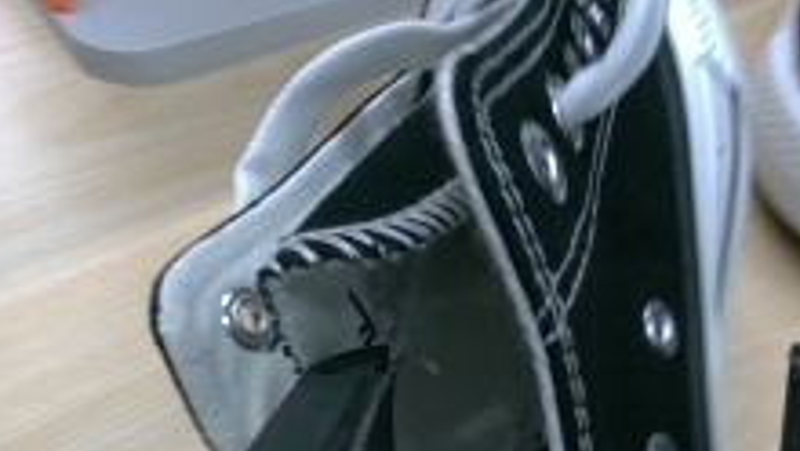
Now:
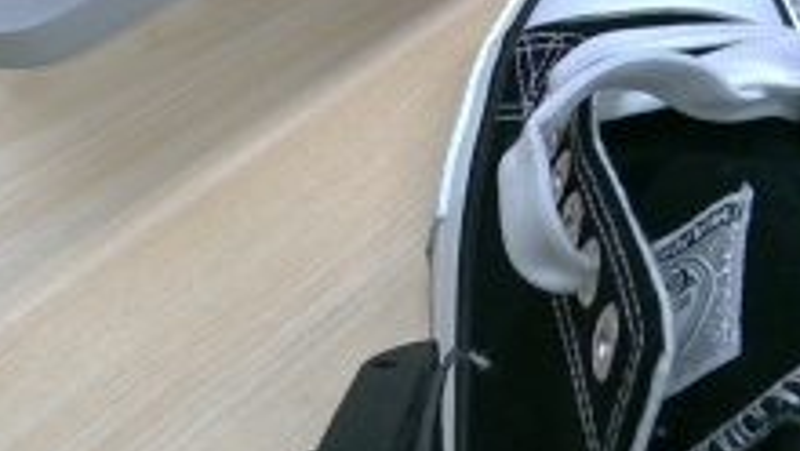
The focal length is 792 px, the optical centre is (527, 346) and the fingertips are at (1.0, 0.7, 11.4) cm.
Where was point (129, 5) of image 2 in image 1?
[227, 51]
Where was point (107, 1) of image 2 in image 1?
[210, 44]
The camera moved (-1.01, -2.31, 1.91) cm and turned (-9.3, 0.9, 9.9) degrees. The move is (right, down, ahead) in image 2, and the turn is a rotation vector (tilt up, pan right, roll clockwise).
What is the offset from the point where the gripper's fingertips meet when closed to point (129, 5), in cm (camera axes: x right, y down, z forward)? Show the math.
Match in image 1: (227, 51)
Lens distortion: small
Corrected for the turn = (227, 51) rotated by (9.3, -0.9, -9.9) degrees = (128, -44)
Disparity in y = -44 - 5 = -49 px
Pixels from centre = -44 - 346 = -390 px
Depth = (focal length * move down - pixels from centre * move ahead) / disparity = (792 * (-2.31) - (-390) * 1.91) / (-49) = (-1829.52 - (-744.9)) / (-49) = -1084.62 / (-49) = 22.1 cm
Right of the camera ~ -11.3 cm
Down from the camera ~ -9.6 cm
Offset = (right, down, depth) - fingertips = (-11.3, -9.6, 22.1) - (1.0, 0.7, 11.4) = (-12.3, -10.3, 10.7) cm
Between the fingers? no
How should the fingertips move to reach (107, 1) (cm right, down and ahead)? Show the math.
Match in image 1: (210, 44)
Lens distortion: small
Corrected for the turn = (210, 44) rotated by (9.3, -0.9, -9.9) degrees = (108, -49)
Disparity in y = -49 - 1 = -50 px
Pixels from centre = -49 - 346 = -395 px
Depth = (focal length * move down - pixels from centre * move ahead) / disparity = (792 * (-2.31) - (-395) * 1.91) / (-50) = (-1829.52 - (-754.45)) / (-50) = -1075.07 / (-50) = 21.5 cm
Right of the camera ~ -11.5 cm
Down from the camera ~ -9.5 cm
Offset = (right, down, depth) - fingertips = (-11.5, -9.5, 21.5) - (1.0, 0.7, 11.4) = (-12.5, -10.2, 10.1) cm
Between the fingers? no
